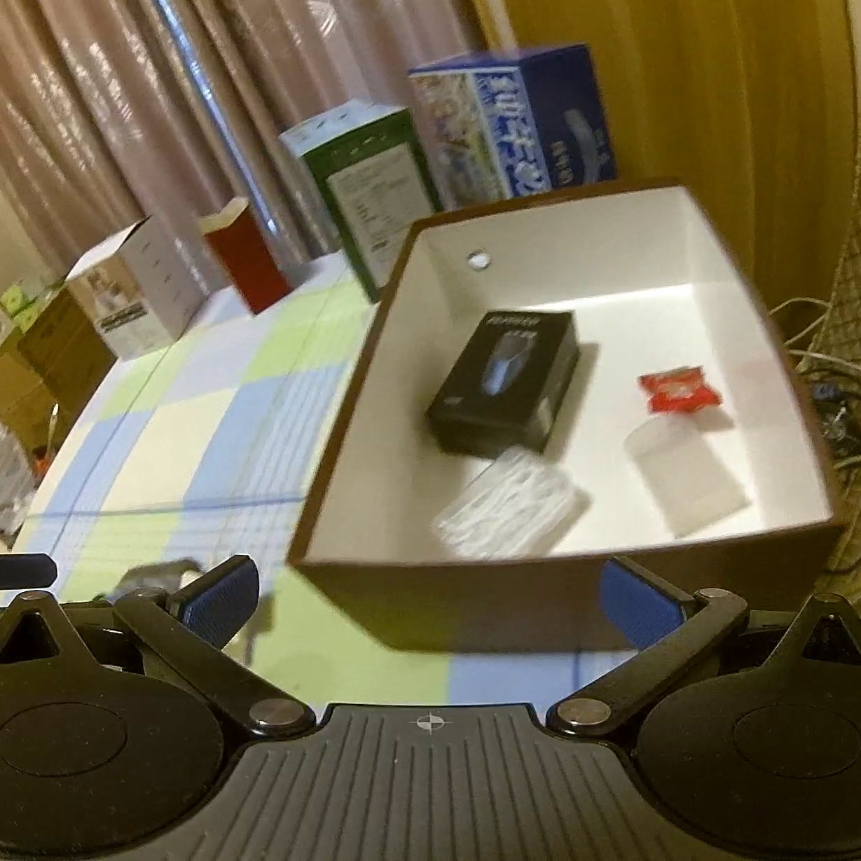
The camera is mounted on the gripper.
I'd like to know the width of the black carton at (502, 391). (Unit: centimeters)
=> 8.6 cm
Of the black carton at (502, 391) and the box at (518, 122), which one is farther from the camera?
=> the box
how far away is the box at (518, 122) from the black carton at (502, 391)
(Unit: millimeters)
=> 294 mm
